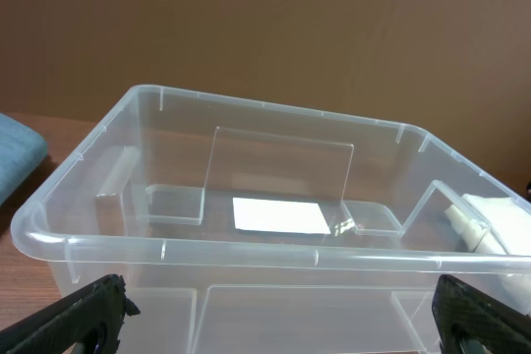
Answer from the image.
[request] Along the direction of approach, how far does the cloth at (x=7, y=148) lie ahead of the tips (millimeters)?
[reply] 264 mm
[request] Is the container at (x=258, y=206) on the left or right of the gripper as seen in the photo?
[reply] left
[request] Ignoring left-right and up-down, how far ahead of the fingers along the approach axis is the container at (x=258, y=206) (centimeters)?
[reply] 30.0 cm
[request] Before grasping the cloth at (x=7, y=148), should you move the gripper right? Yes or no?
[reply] no
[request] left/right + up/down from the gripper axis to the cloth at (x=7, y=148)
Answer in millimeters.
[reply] left by 312 mm, down by 56 mm
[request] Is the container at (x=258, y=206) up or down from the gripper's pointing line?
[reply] down
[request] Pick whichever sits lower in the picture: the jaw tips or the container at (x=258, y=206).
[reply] the jaw tips
